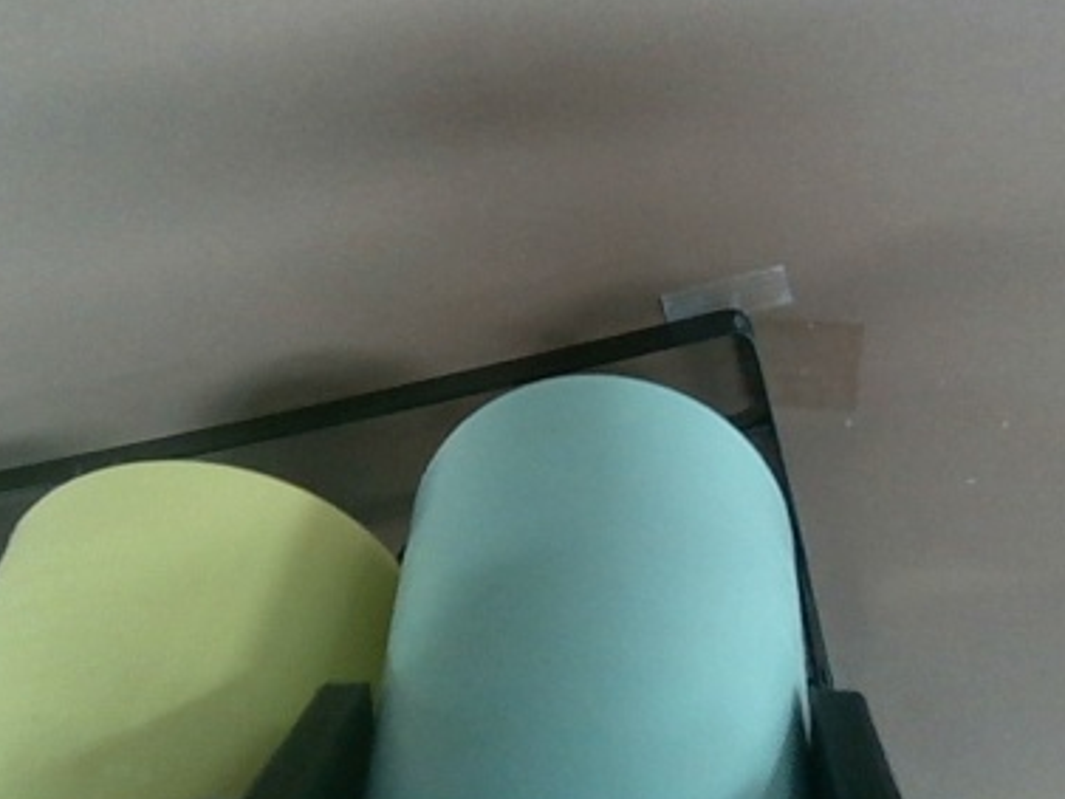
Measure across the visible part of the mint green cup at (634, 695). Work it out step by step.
Physical size ≈ 5.6 cm
Endpoints: (382, 695), (806, 695)
Size in the image = 806 - 382 = 424 px
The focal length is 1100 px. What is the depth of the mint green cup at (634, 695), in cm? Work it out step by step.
Depth = focal length × physical size / size in the image = 1100 × 5.6 / 424 = 14.5 cm
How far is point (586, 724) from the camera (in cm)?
12.6
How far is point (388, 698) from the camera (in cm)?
14.7
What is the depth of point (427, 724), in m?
0.133
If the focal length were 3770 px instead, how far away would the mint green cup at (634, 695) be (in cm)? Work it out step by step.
Depth = focal length × physical size / size in the image = 3770 × 5.6 / 424 = 49.8 cm
